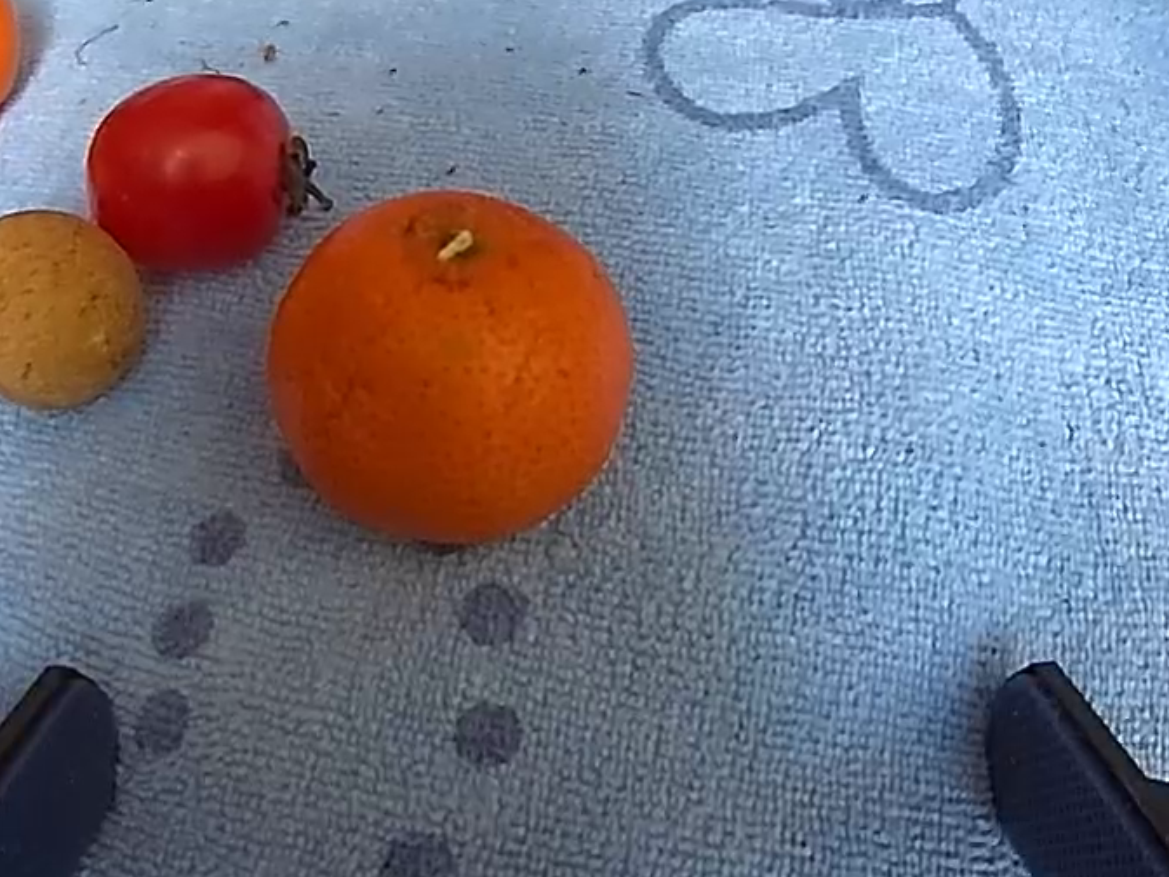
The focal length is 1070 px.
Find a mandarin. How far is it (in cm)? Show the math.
Pixel: (451, 350)
Edge pixels: (268, 339), (629, 395)
Size in pixels = sqrt((629 - 268)^2 + (395 - 339)^2) = 365 px
True size: about 3.8 cm
Depth = focal length * true size / size in pixels = 1070 * 3.8 / 365 = 11.1 cm
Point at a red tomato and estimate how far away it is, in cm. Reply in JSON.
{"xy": [200, 169], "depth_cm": 13.1}
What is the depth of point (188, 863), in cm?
9.8
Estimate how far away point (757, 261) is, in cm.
14.2
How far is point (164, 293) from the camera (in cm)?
14.4
